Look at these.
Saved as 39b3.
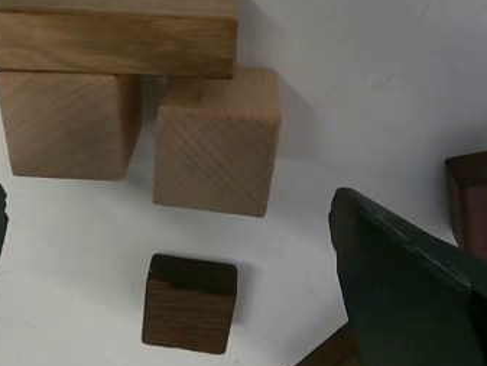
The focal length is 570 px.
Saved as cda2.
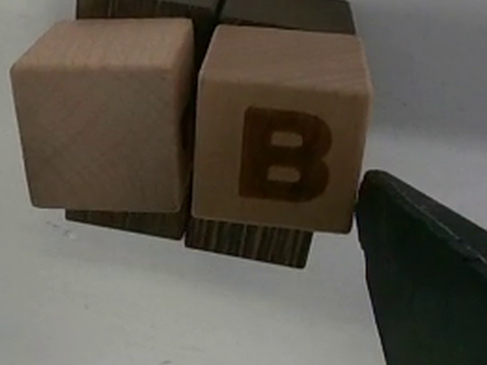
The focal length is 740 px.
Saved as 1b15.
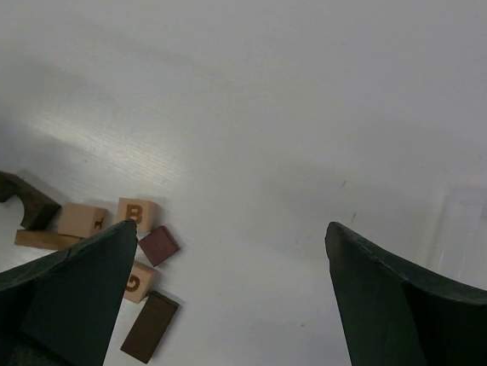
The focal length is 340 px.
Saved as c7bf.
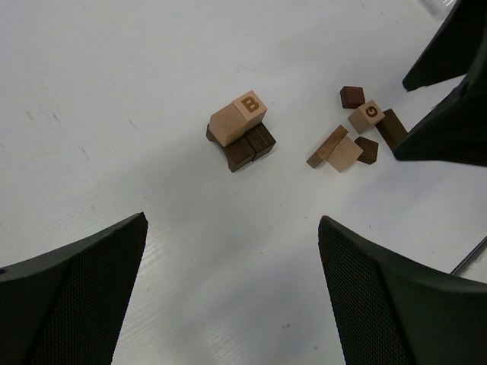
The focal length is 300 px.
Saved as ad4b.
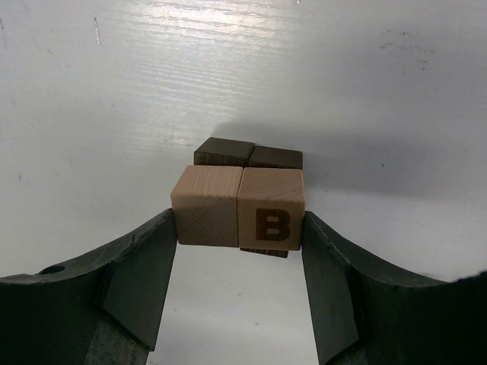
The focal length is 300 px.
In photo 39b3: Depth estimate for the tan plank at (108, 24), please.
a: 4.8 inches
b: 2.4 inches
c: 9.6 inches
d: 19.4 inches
a
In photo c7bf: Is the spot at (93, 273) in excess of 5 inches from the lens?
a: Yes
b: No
b
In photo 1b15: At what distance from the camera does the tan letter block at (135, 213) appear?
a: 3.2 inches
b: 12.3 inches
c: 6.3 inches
b
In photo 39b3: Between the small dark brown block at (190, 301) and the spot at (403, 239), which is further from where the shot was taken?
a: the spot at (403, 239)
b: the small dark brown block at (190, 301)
b
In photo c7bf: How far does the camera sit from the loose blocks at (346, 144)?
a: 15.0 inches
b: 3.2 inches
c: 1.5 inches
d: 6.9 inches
a
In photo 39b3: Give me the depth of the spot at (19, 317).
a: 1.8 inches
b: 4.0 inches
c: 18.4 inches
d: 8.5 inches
d
